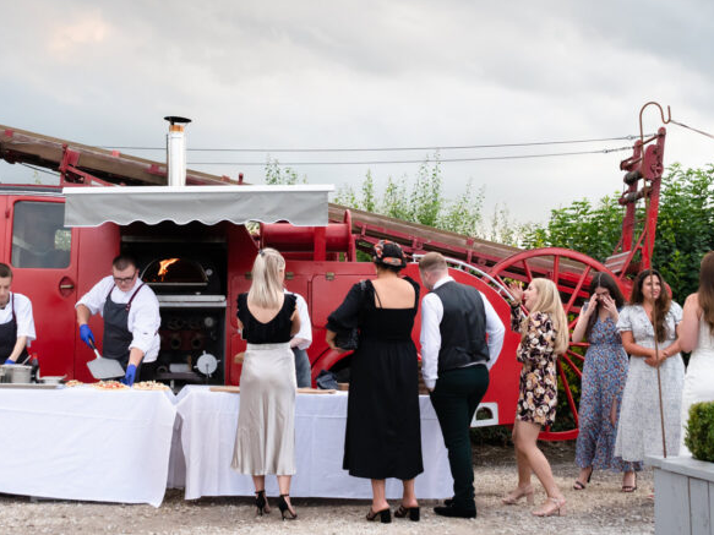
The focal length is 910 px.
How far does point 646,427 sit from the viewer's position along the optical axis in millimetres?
7057

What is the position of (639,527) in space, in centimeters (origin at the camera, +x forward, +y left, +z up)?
(619, -184, -169)

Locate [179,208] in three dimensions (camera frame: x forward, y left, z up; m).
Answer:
(6.82, 1.35, 0.44)

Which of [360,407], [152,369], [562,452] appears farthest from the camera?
[562,452]

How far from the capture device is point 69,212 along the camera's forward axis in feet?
22.4

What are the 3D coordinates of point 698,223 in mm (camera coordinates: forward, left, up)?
(10105, -3685, 485)

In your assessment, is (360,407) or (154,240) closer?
(360,407)

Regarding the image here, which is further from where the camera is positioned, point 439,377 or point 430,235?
point 430,235

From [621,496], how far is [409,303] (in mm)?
2517

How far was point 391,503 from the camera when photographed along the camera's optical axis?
6665 millimetres

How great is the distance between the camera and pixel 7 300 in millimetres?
6930

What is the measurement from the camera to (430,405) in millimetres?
6587

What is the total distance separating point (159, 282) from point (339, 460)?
2.40 metres

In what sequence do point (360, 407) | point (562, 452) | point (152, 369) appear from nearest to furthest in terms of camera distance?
point (360, 407) < point (152, 369) < point (562, 452)

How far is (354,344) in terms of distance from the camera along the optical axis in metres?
6.16

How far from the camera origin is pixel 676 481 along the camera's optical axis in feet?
14.4

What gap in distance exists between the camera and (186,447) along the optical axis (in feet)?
20.9

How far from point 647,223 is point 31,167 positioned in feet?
19.6

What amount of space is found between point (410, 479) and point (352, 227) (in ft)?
9.48

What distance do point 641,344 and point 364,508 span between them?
2421 millimetres

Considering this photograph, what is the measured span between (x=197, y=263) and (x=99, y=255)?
0.86 metres

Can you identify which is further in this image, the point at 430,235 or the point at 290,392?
the point at 430,235

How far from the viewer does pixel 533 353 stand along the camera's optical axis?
661 cm
